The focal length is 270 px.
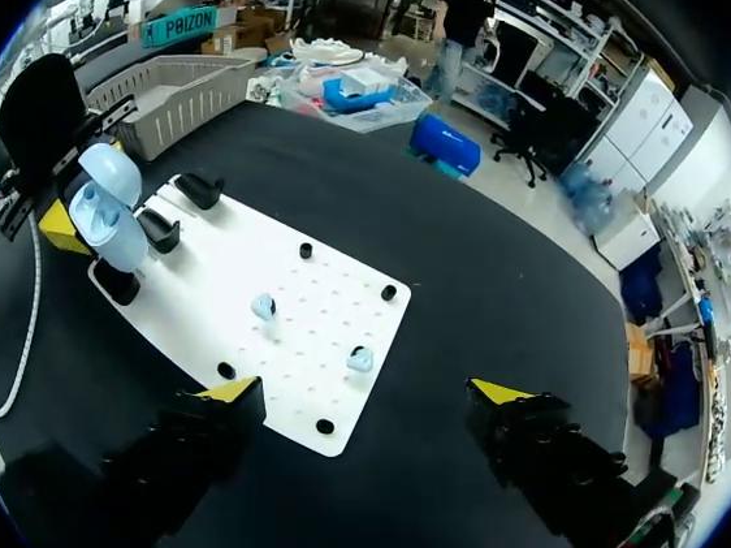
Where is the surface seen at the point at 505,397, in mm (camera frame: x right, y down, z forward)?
(48, 42, 78)

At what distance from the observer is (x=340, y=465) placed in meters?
0.166

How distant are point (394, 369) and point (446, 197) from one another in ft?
0.785

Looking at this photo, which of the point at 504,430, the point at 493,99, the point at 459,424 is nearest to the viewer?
the point at 504,430

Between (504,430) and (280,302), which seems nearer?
(504,430)

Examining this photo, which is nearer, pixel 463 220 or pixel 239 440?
pixel 239 440

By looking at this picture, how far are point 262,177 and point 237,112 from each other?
191 mm

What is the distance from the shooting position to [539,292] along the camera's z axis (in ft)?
1.001

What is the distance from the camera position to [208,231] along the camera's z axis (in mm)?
229

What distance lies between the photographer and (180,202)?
0.778ft

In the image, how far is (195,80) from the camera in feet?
1.226

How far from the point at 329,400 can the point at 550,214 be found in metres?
2.422

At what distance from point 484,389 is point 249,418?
87 mm

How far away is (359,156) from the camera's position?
34.8 centimetres

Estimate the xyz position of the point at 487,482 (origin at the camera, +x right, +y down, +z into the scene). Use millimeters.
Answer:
(110, 186, 176)

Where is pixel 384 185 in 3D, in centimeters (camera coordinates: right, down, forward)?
(2.3, -11.0, 32.7)

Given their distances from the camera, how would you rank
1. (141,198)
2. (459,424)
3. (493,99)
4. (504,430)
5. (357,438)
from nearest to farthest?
(504,430) < (357,438) < (459,424) < (141,198) < (493,99)

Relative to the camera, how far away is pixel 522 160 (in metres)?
2.273

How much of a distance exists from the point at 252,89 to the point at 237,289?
2.557ft

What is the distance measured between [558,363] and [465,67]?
9.920ft

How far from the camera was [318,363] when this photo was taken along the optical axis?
19.6cm

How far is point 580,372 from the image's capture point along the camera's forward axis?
0.259m

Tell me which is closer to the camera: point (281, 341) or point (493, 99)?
point (281, 341)
